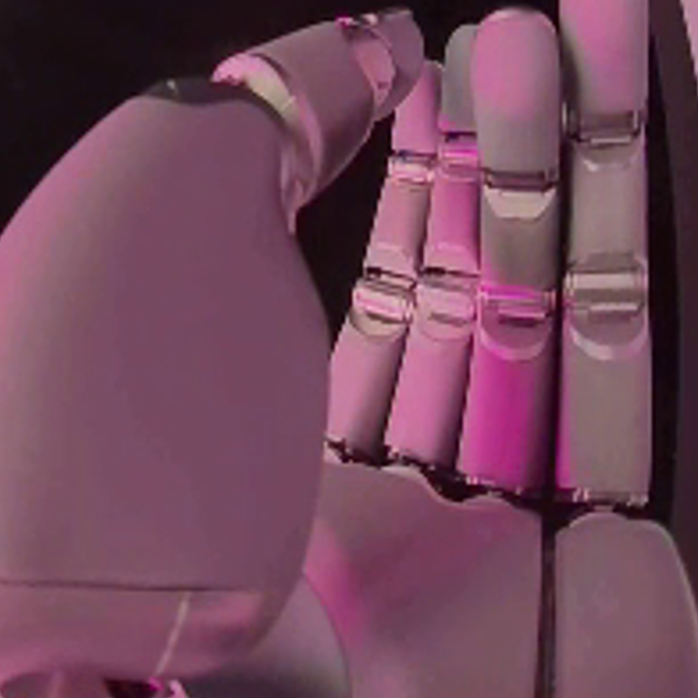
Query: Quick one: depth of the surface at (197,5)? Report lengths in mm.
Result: 712 millimeters
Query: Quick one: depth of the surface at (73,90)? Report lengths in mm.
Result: 727 millimeters
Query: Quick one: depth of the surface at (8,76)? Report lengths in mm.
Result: 750 millimeters
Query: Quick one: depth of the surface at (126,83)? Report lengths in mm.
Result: 713 millimeters
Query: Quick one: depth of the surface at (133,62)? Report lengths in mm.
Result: 716 millimeters
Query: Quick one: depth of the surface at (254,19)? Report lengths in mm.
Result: 699 millimeters
